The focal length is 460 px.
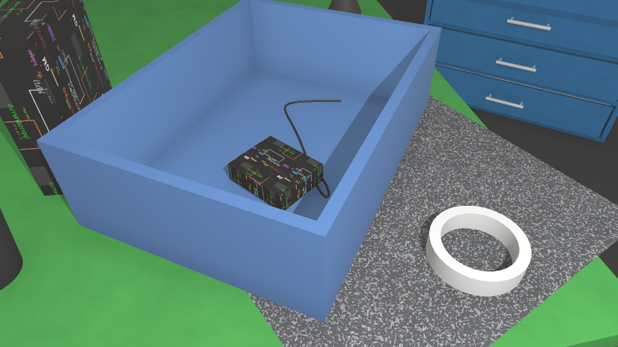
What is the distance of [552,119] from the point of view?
64.95 inches

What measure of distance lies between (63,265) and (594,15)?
4.801 ft

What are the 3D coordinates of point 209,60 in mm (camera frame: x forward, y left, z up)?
(643, 140, 158)

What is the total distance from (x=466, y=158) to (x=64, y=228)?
492 millimetres

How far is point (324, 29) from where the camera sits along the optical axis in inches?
26.65

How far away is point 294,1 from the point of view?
3.313 ft

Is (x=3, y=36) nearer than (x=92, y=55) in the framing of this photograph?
Yes

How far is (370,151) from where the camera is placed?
1.375 ft

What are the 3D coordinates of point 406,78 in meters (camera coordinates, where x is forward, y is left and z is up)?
(0.517, -0.110, 0.107)

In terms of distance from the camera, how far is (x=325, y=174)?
22.55 inches

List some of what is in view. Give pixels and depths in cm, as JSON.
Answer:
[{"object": "box", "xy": [276, 173], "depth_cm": 53.1}]

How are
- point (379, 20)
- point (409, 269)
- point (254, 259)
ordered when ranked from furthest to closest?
point (379, 20) → point (409, 269) → point (254, 259)

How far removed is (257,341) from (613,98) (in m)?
1.565

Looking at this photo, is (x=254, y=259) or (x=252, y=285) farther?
(x=252, y=285)

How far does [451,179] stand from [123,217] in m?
0.379

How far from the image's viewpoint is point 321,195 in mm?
543

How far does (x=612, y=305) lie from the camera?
0.433m

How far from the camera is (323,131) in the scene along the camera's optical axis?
64.1cm
